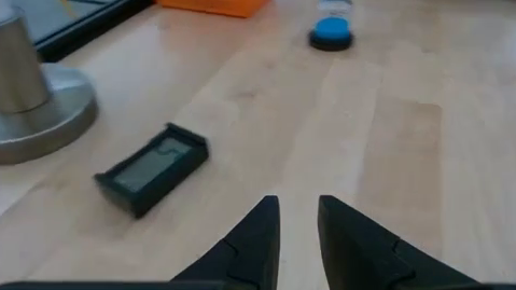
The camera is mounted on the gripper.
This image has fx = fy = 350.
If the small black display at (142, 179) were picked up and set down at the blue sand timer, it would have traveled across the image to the right.
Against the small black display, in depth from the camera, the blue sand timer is farther.
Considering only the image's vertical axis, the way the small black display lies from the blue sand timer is down.
